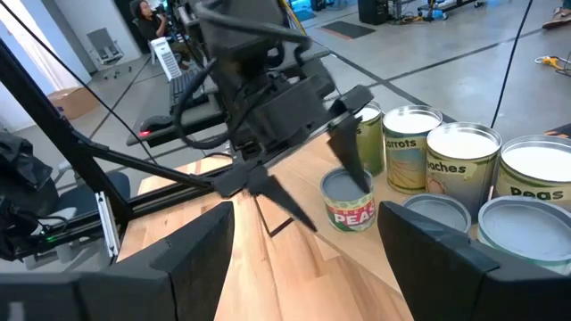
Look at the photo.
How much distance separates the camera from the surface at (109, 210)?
68 centimeters.
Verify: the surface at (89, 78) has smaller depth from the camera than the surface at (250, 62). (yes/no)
No.
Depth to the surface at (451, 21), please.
443 centimeters.
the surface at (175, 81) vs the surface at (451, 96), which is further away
The surface at (451, 96).
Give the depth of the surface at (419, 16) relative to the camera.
484 centimeters.
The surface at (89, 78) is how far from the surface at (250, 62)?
642 centimeters.
